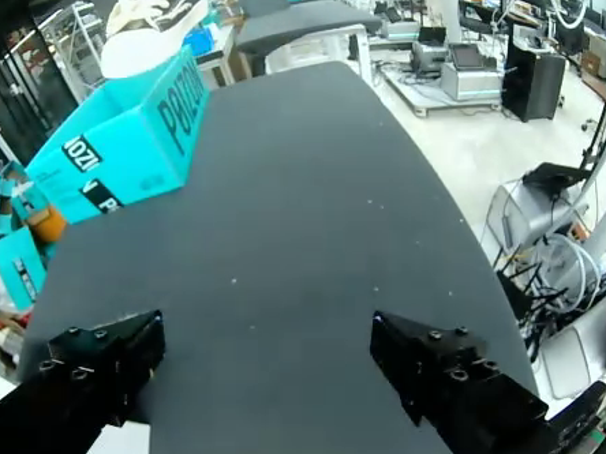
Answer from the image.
Find the depth of the spot at pixel (x=113, y=243). Answer in a sentence.
The distance from the camera to the spot at pixel (x=113, y=243) is 15.3 inches.

Tell me if the shoe @ (x=154, y=7) is nearer to the camera than 4 inches. (yes/no)
No.

Where along the depth axis is the spot at pixel (x=90, y=368), counting from the camera? Answer in a sentence.
The depth of the spot at pixel (x=90, y=368) is 2.2 inches.

How far does the shoebox @ (x=127, y=149) lie from the point of view of this shot? Answer in a sentence.
The distance from the camera to the shoebox @ (x=127, y=149) comes out to 14.2 inches.

How much distance separates the camera from the spot at pixel (x=511, y=228)? Answer in a sentence.
Seen from the camera, the spot at pixel (x=511, y=228) lies at a depth of 33.5 inches.

closer to camera: the spot at pixel (x=81, y=192) or the spot at pixel (x=127, y=98)? Answer in a sentence.
Of the spot at pixel (x=81, y=192) and the spot at pixel (x=127, y=98), nearest the camera position is the spot at pixel (x=81, y=192).

